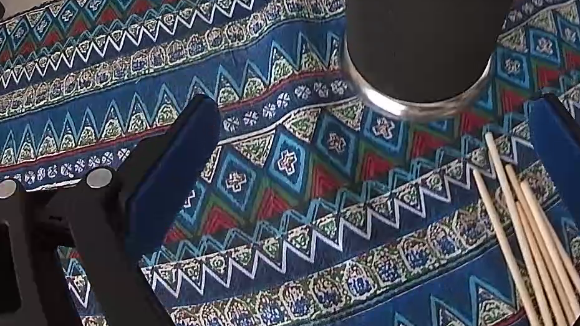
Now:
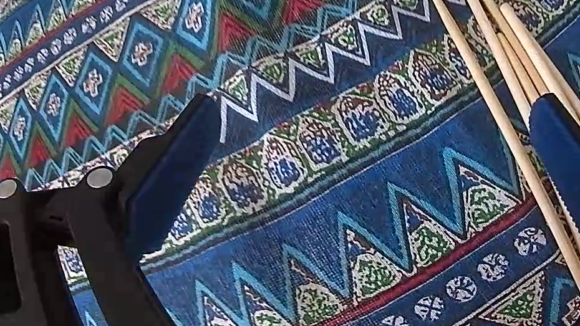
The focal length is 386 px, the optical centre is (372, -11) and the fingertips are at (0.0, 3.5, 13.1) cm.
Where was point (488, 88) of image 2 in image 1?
[503, 237]
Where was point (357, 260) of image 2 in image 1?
out of view
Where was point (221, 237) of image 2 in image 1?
out of view
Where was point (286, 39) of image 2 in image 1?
[365, 192]
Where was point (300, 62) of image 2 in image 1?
[375, 211]
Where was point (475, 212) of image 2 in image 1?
[485, 317]
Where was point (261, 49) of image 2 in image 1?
[347, 199]
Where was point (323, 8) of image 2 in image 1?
[393, 171]
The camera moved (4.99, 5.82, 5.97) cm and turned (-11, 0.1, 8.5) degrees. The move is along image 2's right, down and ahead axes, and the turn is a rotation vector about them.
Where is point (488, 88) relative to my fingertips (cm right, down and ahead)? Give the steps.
Same point in image 1: (503, 237)
Lens distortion: too large to triangulate
Depth ≈ 15.2 cm
Right of the camera ≈ 4.8 cm
Down from the camera ≈ 4.1 cm
Offset = (right, down, depth) − fingertips = (4.8, 4.1, 15.2) − (0.0, 3.5, 13.1) = (4.8, 0.6, 2.1) cm
Between the fingers? no
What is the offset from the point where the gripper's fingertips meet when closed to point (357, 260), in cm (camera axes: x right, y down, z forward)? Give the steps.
Same point in image 1: out of view, so can't triangulate
Depth ≈ 11.8 cm
Right of the camera ≈ -0.6 cm
Down from the camera ≈ 10.1 cm
Offset = (right, down, depth) − fingertips = (-0.6, 10.1, 11.8) − (0.0, 3.5, 13.1) = (-0.6, 6.6, -1.3) cm
Between the fingers? no
